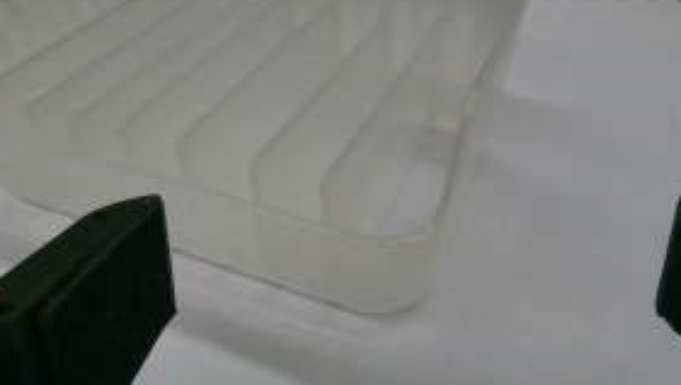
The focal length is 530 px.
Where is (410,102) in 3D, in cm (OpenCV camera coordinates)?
(3.0, -3.8, 22.2)

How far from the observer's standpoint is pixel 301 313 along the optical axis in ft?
0.65

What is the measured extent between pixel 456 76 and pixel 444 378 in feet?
0.47

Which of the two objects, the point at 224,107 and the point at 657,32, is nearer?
the point at 224,107

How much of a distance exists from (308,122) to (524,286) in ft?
0.34

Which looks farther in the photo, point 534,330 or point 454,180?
point 534,330

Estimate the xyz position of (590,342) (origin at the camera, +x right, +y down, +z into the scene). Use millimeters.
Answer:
(89, 53, 182)

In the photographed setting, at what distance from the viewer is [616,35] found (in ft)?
1.13

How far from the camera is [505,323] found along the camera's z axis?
0.19m

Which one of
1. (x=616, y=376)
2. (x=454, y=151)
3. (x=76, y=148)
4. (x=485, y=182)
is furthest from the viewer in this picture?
(x=485, y=182)

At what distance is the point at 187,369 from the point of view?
18.6cm

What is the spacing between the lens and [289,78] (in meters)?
0.23

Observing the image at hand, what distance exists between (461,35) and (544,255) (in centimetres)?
10.5

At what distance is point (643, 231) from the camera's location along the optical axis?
0.714ft

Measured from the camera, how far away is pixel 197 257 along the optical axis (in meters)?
0.22

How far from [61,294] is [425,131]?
21.5cm

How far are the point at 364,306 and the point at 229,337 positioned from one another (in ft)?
0.17

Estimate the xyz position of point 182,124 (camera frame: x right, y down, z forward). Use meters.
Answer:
(-0.062, -0.027, 0.211)

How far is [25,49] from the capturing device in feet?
0.85

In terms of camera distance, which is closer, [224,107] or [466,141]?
[466,141]

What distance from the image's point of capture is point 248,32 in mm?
246

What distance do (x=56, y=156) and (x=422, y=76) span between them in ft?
0.49

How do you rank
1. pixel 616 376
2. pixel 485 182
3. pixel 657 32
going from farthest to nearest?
pixel 657 32, pixel 485 182, pixel 616 376
